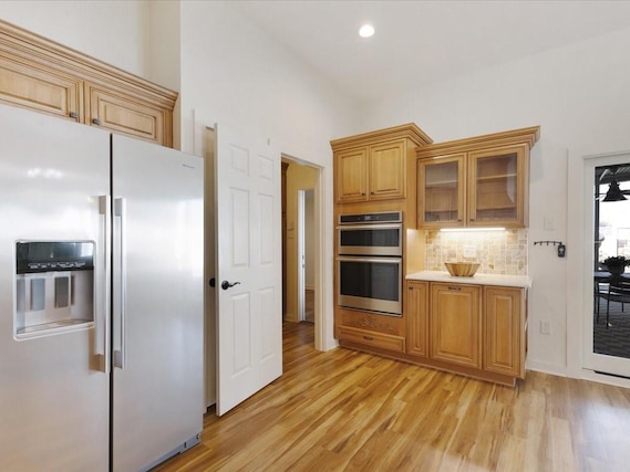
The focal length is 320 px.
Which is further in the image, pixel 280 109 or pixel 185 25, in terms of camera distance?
pixel 280 109

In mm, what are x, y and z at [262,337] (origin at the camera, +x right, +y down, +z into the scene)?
(-433, 853, 2680)

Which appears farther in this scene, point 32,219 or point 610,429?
point 610,429

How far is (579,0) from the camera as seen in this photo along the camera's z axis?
7.93ft

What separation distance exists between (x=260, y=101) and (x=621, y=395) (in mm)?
3885

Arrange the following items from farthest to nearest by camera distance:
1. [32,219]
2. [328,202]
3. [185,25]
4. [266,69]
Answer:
1. [328,202]
2. [266,69]
3. [185,25]
4. [32,219]

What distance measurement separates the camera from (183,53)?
2216 mm

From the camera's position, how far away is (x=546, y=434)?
2040 millimetres

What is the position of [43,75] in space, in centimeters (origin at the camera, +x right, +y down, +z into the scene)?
(-143, -85, 170)

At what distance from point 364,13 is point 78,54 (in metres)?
2.07

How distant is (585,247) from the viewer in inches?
115

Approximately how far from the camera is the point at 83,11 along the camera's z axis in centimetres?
208

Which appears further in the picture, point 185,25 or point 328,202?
point 328,202

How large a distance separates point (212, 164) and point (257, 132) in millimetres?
521

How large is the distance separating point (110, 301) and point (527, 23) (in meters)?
3.70

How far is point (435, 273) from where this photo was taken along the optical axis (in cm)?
343

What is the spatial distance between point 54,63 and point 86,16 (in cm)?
64

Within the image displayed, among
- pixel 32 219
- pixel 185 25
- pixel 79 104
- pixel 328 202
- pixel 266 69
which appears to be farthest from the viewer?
pixel 328 202

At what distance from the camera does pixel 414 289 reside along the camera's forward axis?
3.15 m

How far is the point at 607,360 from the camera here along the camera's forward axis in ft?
9.27

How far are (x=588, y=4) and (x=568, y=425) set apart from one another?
3122 millimetres

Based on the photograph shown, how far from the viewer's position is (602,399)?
2.50 meters

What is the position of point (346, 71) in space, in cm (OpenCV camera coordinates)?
(34, -181, 350)
